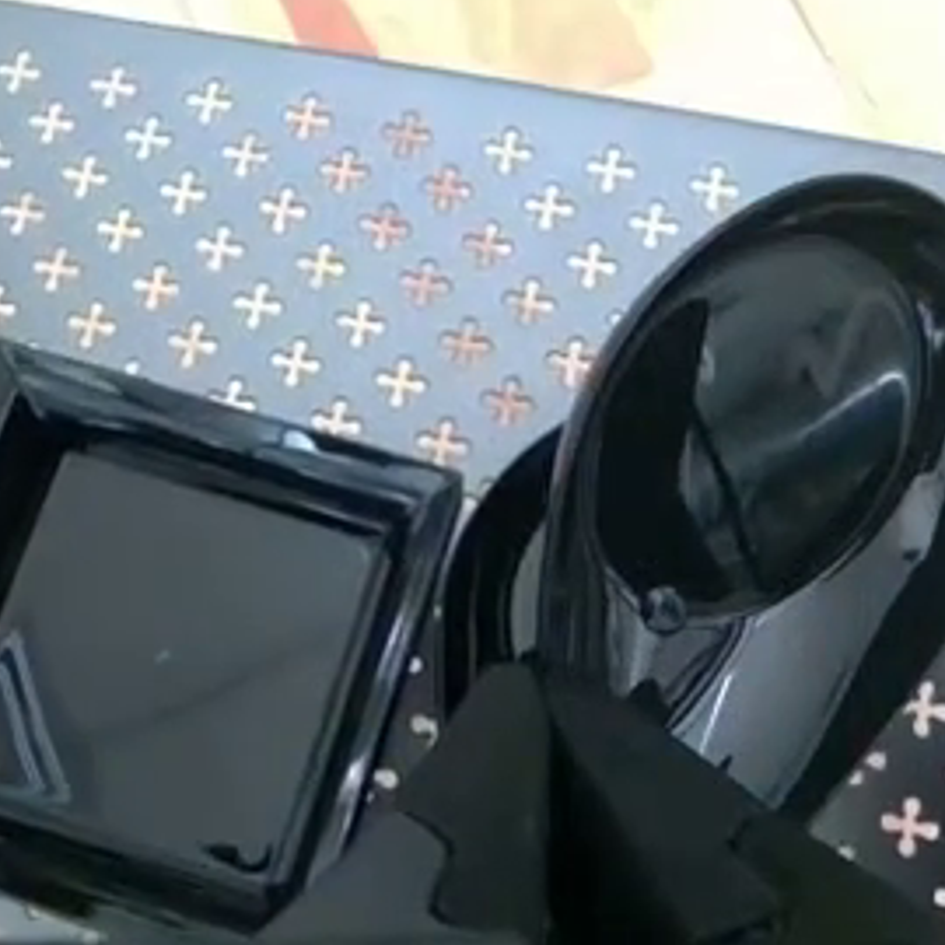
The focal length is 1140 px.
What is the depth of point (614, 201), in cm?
17.0
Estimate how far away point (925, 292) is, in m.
0.121
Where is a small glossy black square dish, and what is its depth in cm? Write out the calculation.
Pixel: (120, 694)
Edges: (47, 904), (214, 403)
Size in pixels = sqrt((214 - 47)^2 + (904 - 403)^2) = 528 px
Physical size ≈ 6.4 cm
Depth = focal length * physical size / size in pixels = 1140 * 6.4 / 528 = 13.8 cm
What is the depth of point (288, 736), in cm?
13.8
